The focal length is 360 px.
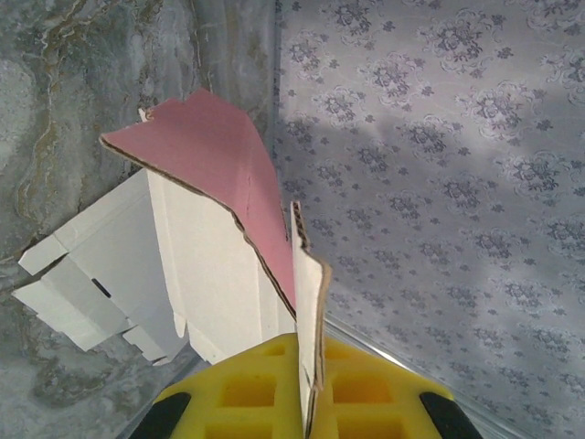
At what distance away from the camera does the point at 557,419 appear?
0.593 metres

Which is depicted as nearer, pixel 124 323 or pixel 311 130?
pixel 124 323

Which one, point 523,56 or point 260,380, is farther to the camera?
point 523,56

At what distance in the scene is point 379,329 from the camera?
73.5 centimetres

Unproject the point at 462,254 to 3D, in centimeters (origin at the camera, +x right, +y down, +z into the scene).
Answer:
(24.4, 5.1, 52.4)

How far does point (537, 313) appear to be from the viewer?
19.88 inches

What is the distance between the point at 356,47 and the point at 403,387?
0.460 m

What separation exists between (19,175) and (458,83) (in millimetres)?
441

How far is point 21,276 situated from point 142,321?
0.172m

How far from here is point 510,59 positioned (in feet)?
1.196

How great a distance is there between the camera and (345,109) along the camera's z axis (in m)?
0.504

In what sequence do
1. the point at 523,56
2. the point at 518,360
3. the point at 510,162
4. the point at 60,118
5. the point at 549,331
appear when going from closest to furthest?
1. the point at 60,118
2. the point at 523,56
3. the point at 510,162
4. the point at 549,331
5. the point at 518,360

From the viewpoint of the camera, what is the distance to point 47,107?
283 millimetres

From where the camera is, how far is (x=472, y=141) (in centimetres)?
43.1

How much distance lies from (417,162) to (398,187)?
5.1cm

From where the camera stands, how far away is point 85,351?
0.409 meters

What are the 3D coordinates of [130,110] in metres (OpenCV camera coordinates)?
(-0.161, -0.106, 0.345)
